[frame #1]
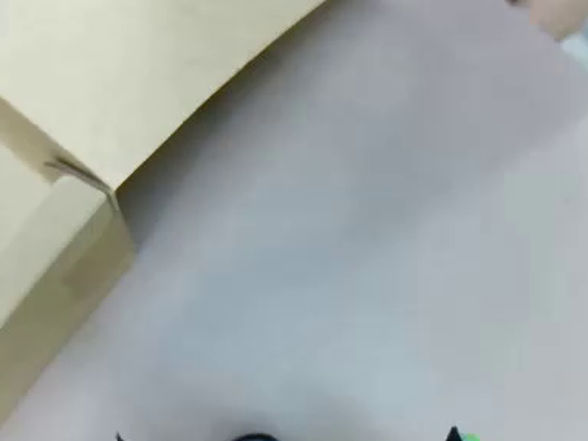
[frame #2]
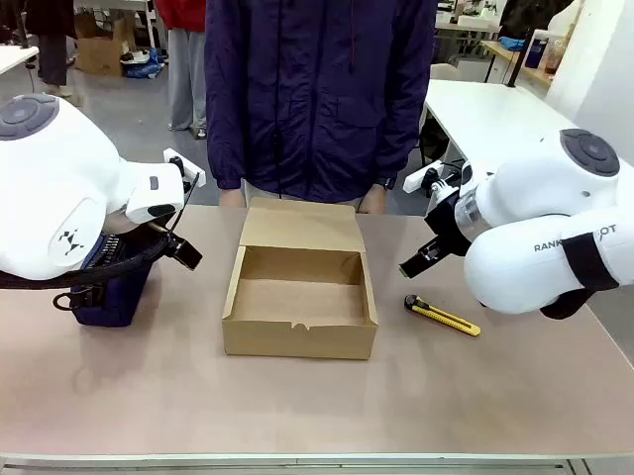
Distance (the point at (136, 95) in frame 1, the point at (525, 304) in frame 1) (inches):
8.5
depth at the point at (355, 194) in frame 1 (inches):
10.9
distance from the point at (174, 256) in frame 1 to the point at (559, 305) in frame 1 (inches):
8.0
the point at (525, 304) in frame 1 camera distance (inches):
10.9
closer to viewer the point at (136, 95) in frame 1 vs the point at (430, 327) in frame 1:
point at (136, 95) in frame 1
